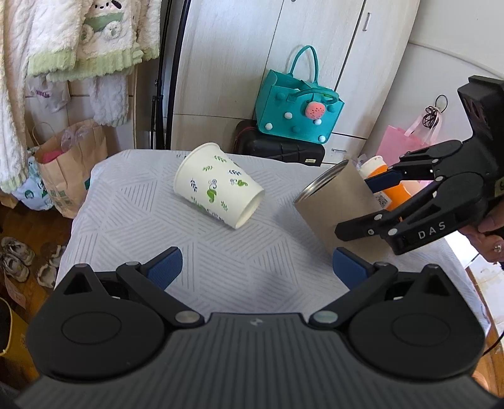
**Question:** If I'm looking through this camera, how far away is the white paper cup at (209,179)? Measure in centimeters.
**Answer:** around 22.7 cm

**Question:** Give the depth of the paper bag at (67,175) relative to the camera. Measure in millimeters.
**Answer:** around 625 mm

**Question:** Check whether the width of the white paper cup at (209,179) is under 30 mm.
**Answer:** nope

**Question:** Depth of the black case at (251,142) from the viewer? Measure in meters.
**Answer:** around 0.818 m

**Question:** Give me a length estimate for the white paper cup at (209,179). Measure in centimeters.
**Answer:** around 9.6 cm

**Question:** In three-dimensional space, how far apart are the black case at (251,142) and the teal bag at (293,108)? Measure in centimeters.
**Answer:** around 19.0 cm

